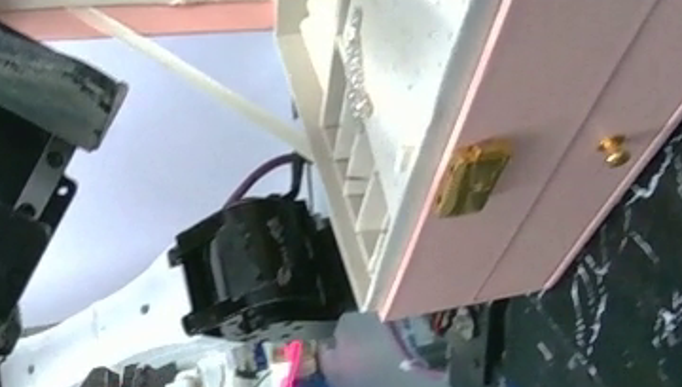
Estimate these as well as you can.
As far as I can tell, the surface at column 27, row 101 is 0.220 meters from the camera.
As far as I can tell, the surface at column 290, row 338 is 0.509 meters from the camera.
As far as I can tell, the surface at column 307, row 222 is 0.507 meters from the camera.
As far as I can tell, the surface at column 377, row 207 is 0.365 meters from the camera.
